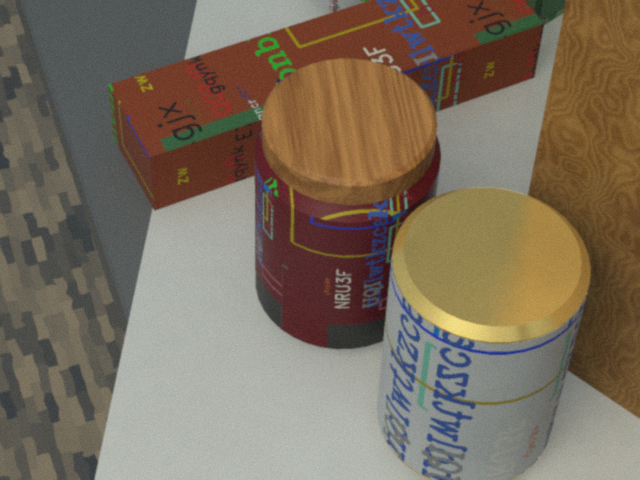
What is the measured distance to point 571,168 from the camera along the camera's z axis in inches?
24.01

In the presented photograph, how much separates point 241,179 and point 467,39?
128mm

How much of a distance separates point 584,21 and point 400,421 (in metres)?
0.18

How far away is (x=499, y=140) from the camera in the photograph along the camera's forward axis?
0.78 m

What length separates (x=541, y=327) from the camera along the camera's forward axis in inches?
22.56

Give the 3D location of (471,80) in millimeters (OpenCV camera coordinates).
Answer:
(74, -78, 783)

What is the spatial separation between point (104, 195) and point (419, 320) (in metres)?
0.22

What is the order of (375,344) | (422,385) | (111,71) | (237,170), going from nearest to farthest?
1. (422,385)
2. (375,344)
3. (237,170)
4. (111,71)

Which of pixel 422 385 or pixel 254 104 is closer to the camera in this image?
pixel 422 385

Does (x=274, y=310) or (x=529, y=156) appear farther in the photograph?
(x=529, y=156)

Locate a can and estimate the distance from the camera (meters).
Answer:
(479,332), 0.571 meters

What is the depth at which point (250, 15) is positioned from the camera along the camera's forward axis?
830 mm

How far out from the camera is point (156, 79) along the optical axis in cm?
74.4

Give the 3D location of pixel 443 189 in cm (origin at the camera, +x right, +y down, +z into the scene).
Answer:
(5.9, -2.4, 75.7)

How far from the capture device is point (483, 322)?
0.57 metres

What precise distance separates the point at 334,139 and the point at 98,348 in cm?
108.8

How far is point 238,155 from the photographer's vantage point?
0.74 metres

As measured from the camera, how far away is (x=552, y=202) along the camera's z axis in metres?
0.63
